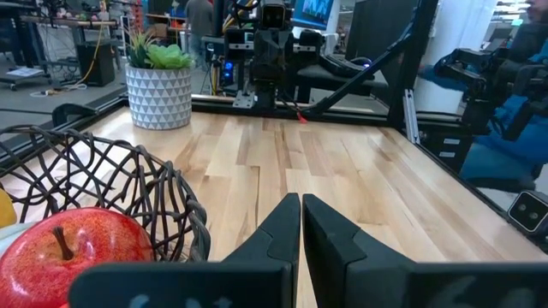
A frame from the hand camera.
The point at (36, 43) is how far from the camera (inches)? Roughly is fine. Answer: About 120 in.
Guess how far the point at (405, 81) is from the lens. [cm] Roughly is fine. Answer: About 68 cm.
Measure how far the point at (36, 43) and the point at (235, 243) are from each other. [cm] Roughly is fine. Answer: About 407 cm.
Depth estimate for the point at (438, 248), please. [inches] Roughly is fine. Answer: About 11 in.
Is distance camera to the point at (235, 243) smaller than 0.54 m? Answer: Yes.
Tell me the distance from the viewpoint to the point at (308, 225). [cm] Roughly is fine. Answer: About 9 cm.
